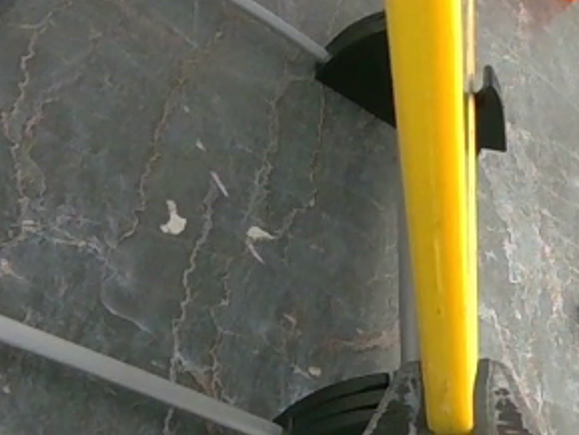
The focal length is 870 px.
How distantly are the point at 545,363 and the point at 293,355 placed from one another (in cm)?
10.3

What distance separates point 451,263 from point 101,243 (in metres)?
0.137

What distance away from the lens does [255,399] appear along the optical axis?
0.210 m

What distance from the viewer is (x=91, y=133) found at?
0.233 meters

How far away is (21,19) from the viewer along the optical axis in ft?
0.798

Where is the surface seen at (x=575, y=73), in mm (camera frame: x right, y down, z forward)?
(153, -78, 451)

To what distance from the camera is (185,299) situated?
0.711ft

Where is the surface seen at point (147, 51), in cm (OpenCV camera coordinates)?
(-3.9, -4.7, 26.4)

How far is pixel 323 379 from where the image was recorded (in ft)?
0.743

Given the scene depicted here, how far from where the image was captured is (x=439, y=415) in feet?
0.351

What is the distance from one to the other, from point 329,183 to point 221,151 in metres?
0.038

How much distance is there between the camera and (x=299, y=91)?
295 mm

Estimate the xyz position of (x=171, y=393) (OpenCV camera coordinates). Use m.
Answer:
(-0.024, 0.038, 0.191)

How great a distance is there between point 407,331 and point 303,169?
0.195 ft

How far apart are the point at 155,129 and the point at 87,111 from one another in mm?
18

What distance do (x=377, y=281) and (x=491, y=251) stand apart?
63 millimetres

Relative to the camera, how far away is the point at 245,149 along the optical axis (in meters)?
0.262

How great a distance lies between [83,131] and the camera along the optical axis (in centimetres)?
23.2
